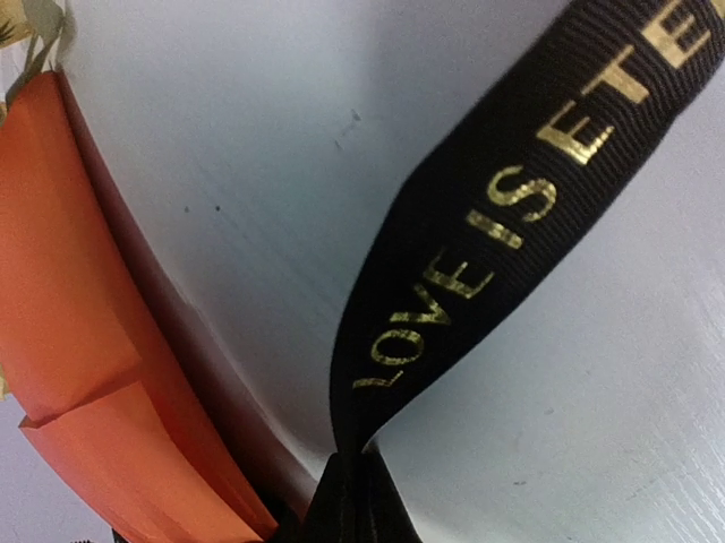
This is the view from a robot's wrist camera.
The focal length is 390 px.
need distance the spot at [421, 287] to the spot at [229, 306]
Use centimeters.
6 cm
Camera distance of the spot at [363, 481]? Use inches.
3 in
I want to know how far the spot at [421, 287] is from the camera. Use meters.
0.06 m
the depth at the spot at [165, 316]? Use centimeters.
12 cm
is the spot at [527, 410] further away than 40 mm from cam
Yes
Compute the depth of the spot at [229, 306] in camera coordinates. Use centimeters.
10 cm
